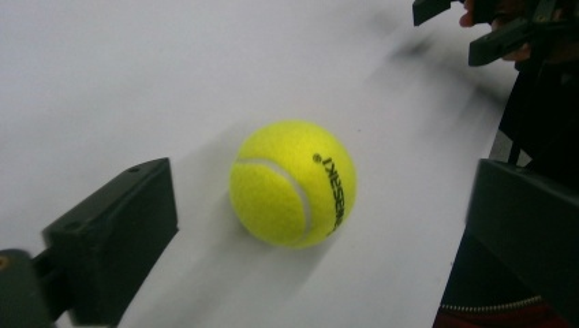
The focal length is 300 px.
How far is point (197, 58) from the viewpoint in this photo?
221mm

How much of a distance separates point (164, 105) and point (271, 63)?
0.097 m

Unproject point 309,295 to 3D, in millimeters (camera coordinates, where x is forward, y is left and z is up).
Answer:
(169, -11, -75)

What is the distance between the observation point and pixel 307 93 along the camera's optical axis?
244 mm

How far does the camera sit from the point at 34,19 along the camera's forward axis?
0.626 ft

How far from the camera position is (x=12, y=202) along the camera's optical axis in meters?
0.142

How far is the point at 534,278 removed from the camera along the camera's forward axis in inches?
2.85

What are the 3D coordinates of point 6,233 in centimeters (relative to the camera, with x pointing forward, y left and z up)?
(13.6, 13.1, -3.2)

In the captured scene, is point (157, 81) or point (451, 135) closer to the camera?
point (157, 81)

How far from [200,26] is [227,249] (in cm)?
17.9

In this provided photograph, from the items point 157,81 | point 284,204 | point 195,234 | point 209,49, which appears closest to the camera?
point 284,204

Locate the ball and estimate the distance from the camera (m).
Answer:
(294,183), 0.128 m

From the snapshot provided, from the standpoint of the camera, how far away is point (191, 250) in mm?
159

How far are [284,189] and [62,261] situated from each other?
8.3 cm

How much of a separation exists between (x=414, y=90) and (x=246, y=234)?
0.228m

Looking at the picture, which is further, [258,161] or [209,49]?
[209,49]

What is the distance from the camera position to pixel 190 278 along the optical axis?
152 millimetres

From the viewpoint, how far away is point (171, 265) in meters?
0.152
